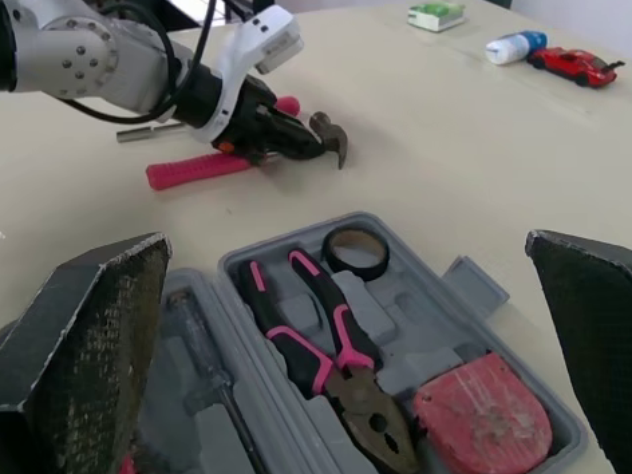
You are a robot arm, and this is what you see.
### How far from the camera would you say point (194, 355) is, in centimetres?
28.7 centimetres.

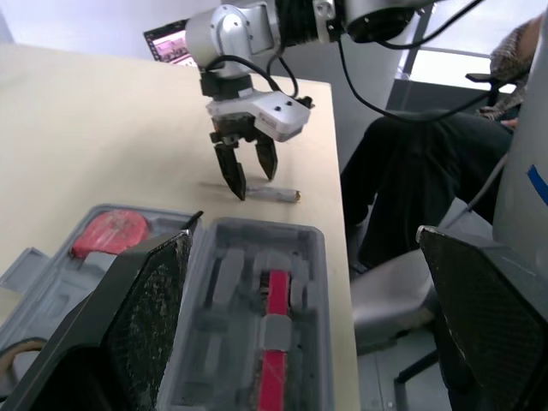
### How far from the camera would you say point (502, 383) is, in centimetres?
6.8 centimetres.

